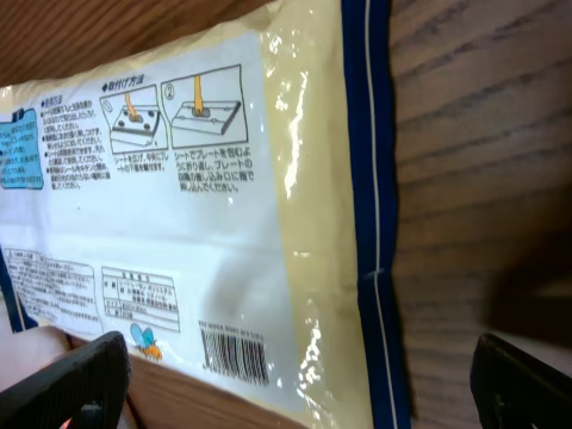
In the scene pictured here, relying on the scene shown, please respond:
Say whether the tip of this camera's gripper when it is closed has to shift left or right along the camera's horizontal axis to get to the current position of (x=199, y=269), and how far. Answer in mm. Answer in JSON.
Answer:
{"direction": "left", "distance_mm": 30}

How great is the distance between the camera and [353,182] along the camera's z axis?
9.7 centimetres

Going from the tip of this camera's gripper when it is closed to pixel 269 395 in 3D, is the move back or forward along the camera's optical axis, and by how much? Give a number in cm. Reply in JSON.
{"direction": "forward", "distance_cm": 2.2}

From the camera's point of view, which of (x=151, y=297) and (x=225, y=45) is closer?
(x=225, y=45)

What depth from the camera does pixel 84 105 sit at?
0.14m

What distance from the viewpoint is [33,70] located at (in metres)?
0.20

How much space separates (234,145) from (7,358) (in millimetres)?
239

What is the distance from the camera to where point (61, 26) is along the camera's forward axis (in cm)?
17.9

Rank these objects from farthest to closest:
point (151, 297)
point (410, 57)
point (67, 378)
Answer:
1. point (151, 297)
2. point (410, 57)
3. point (67, 378)

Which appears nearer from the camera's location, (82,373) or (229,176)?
(82,373)

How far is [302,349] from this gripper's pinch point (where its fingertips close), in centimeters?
1.3

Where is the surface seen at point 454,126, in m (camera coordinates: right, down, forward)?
(0.041, -0.022, 0.093)

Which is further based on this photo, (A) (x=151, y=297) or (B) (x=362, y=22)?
(A) (x=151, y=297)

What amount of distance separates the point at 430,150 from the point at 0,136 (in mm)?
192

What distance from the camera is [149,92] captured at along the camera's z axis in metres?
0.12

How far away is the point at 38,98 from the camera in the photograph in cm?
15.7

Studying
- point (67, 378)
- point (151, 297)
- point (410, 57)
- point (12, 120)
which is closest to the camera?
point (67, 378)

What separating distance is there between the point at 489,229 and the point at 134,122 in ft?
0.36

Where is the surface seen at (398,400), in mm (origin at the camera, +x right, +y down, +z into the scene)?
(35, 58, 119)

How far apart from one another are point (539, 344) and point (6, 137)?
220 millimetres

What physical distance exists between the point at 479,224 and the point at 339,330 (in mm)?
46

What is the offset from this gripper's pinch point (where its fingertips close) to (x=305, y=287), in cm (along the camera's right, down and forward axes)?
(0.2, -1.5, 0.7)

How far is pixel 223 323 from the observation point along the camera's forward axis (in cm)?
12.0

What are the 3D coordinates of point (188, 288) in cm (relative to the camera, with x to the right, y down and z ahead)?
(-3.1, 2.4, 12.6)

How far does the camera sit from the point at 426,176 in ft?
0.33

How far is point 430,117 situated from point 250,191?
50mm

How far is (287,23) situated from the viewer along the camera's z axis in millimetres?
90
